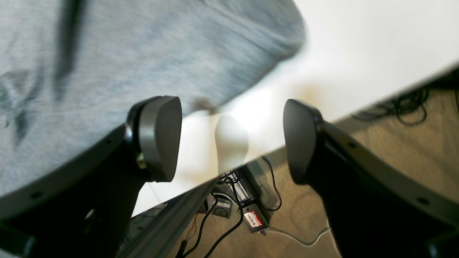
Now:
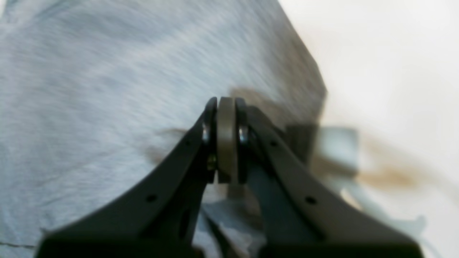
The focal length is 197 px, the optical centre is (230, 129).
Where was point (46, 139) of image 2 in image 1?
[2, 52]
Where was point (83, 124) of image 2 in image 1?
[25, 18]
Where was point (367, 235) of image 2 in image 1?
on the gripper
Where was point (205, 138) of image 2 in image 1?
on the gripper
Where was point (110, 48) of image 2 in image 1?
out of view
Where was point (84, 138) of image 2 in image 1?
[29, 30]
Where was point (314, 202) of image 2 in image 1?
on the gripper
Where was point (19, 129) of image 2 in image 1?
out of view
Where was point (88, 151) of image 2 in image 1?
[34, 40]
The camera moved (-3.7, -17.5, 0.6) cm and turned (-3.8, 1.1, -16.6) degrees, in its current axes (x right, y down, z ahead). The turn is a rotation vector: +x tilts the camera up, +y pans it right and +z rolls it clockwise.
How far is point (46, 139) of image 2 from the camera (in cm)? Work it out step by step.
In image 1: (2, 52)
Lens distortion: too large to triangulate
Depth by eye ≈ 19.0 cm
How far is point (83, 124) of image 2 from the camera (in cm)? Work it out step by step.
In image 1: (25, 18)
Lens distortion: small
With the camera's turn undone = (25, 18) rotated by (3.8, -1.1, 16.6) degrees = (51, -62)
Shift in y = -62 - 124 = -186 px
Pixels from centre = -62 - 129 = -191 px
Depth = (focal length * move down - pixels from centre * move ahead) / shift = (197 * (-17.5) - (-191) * 0.6) / (-186) = (-3447.5 - (-114.6)) / (-186) = -3332.9 / (-186) = 17.9 cm
